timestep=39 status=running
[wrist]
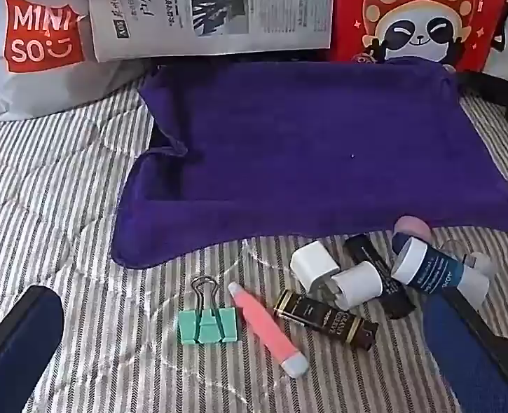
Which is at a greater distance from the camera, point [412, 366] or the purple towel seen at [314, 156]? the purple towel seen at [314, 156]
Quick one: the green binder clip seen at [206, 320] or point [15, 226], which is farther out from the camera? point [15, 226]
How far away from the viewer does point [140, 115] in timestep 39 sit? 46.8 centimeters
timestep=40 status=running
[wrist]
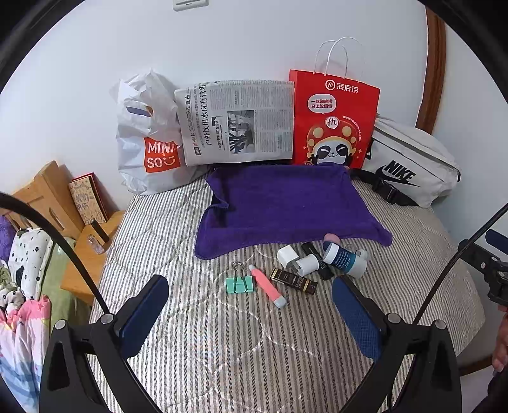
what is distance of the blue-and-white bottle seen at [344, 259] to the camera 28.8 centimeters
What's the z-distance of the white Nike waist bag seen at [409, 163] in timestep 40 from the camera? 38.1 centimeters
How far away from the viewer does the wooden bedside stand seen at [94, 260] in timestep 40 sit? 51.7 centimeters
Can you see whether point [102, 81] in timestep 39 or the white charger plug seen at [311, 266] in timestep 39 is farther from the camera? point [102, 81] in timestep 39
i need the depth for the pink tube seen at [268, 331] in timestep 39 30.1 centimeters
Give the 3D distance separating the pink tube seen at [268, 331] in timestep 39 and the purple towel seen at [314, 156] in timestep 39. 19.0 centimeters
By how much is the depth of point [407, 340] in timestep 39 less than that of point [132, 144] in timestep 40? 6.7 centimeters
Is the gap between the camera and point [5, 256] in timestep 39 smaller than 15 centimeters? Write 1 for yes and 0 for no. 0
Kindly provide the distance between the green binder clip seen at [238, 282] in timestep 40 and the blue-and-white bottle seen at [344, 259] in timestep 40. 17.5 centimeters
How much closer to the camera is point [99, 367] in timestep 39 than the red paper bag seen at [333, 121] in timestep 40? 11.9 centimeters
